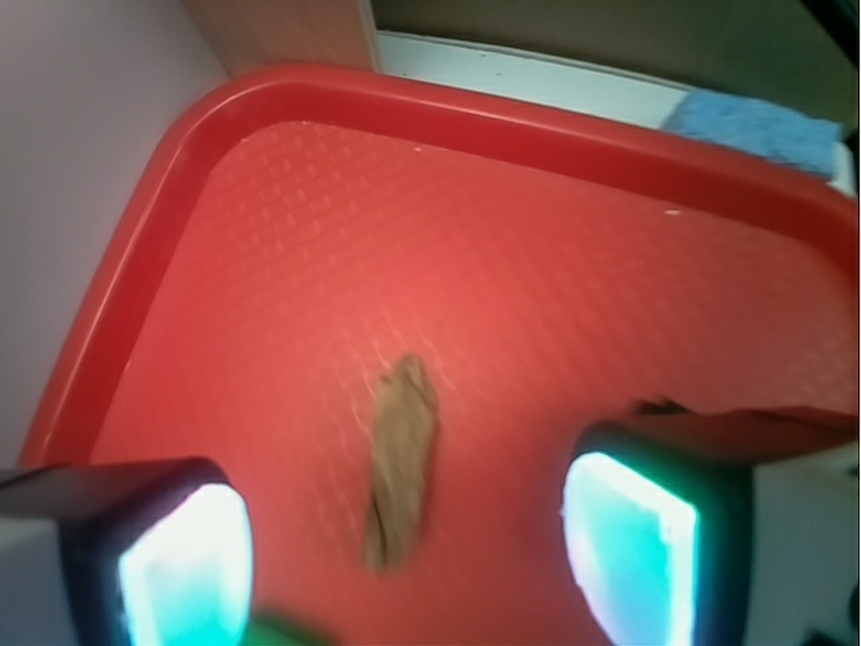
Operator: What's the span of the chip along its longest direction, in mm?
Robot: ~69 millimetres
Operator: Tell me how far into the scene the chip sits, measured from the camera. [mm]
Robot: ~136 millimetres
